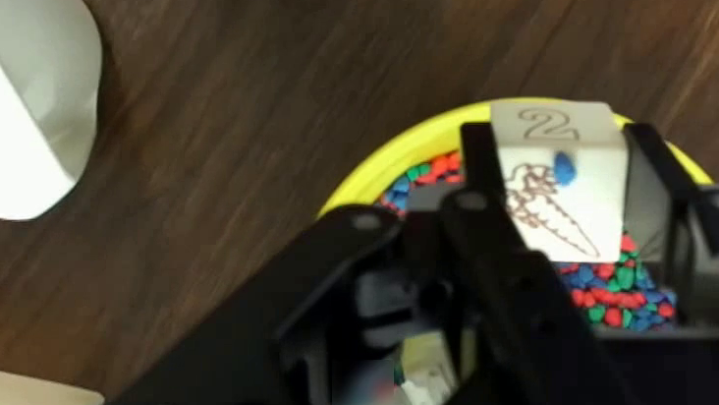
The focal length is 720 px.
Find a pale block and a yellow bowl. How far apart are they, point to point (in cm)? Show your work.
Pale block: at (558, 136), depth ≈ 16.3 cm
Yellow bowl: at (426, 141), depth ≈ 26.0 cm
Offset in the image plane ≈ 3.0 cm
Depth offset = 26.0 - 16.3 = 9.7 cm
Distance = √(offset in the image plane² + depth offset²) = √(3.0² + 9.7²) = 10.2 cm
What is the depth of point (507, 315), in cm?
9.1
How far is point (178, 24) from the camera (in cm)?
31.3
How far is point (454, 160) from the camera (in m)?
0.279
